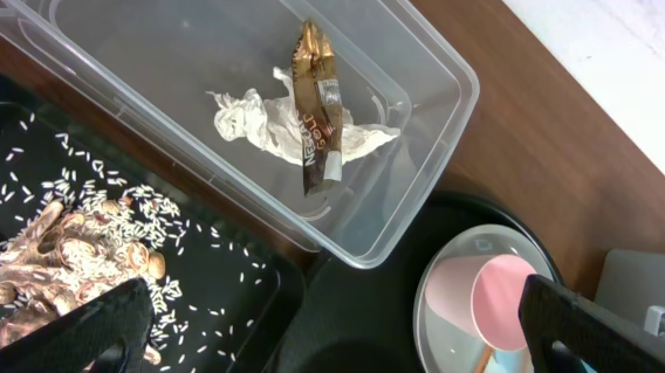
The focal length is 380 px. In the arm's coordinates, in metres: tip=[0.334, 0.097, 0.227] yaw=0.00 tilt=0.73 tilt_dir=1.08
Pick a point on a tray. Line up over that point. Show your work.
Tray: pixel (240, 281)
Spot straight below the gripper: (225, 250)
Gap right in the picture ≈ 0.013 m
Gap up in the picture ≈ -0.025 m
Picture right, in the arm's axes = (cos(yaw), sin(yaw)) = (cos(0.00), sin(0.00)) = (1.000, 0.000)
Picture up, in the arm's axes = (-sin(yaw), cos(yaw)) = (0.000, 1.000)
Move = gap right · picture right + gap up · picture up = 0.013 · (1.000, 0.000) + (-0.025) · (0.000, 1.000) = (0.013, -0.025) m
Goal = tip + move = (0.334, 0.097) + (0.013, -0.025) = (0.347, 0.072) m
Distance to move = √(0.013² + (-0.025)²) = 0.028 m
Lined up to begin with (within 0.02 m)? 0.028 ≥ 0.02, so no
